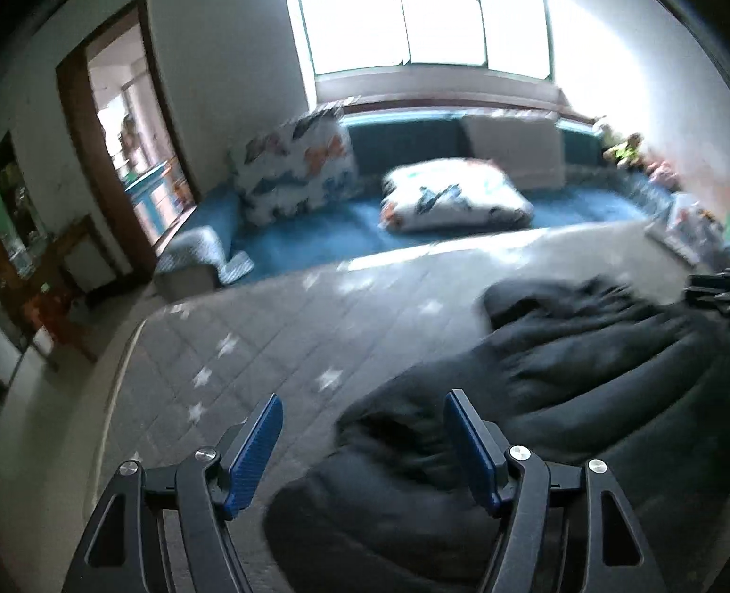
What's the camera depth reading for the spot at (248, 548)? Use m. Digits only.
0.18

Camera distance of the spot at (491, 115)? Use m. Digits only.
1.28

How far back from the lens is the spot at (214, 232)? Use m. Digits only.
1.15

